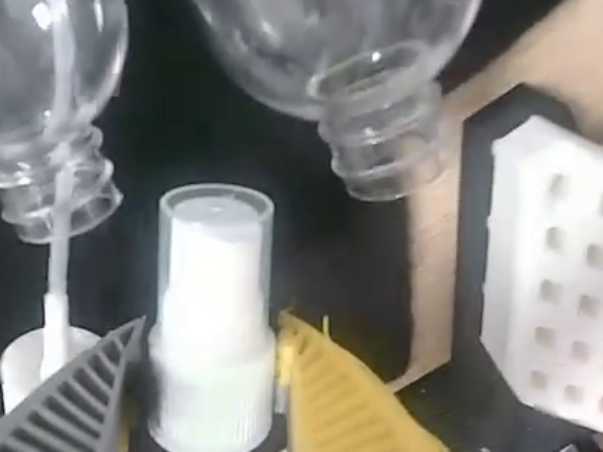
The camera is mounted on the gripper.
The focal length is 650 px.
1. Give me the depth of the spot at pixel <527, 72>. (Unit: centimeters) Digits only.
13.2
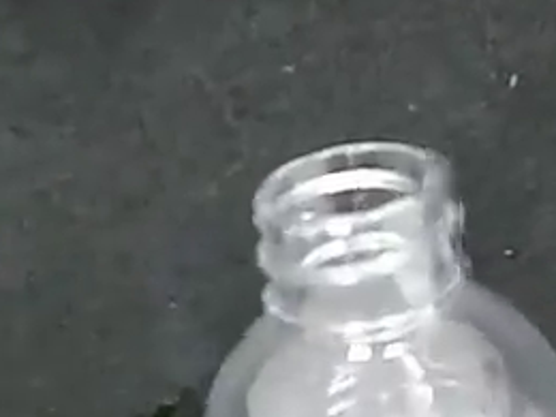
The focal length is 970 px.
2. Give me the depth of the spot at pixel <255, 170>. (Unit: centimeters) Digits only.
11.6
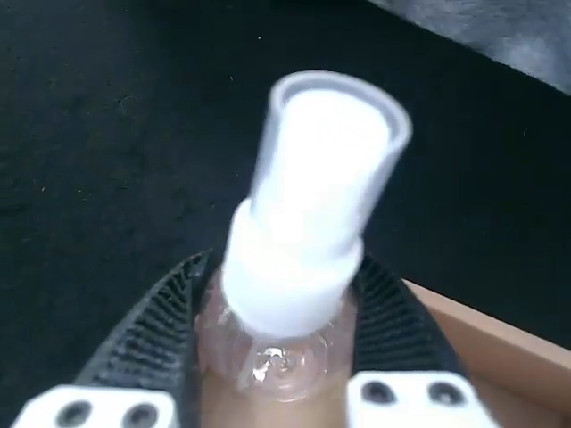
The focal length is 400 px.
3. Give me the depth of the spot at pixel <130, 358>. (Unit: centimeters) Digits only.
8.9
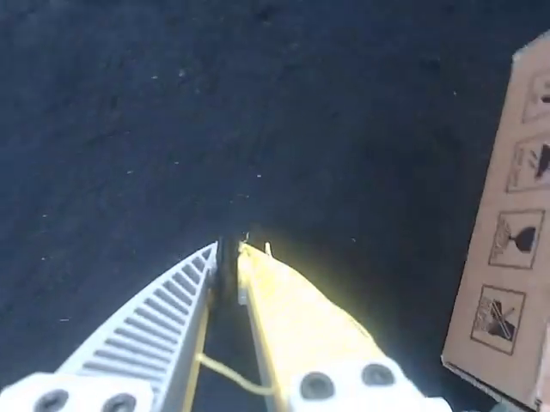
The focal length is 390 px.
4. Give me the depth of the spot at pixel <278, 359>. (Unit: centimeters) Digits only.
8.3
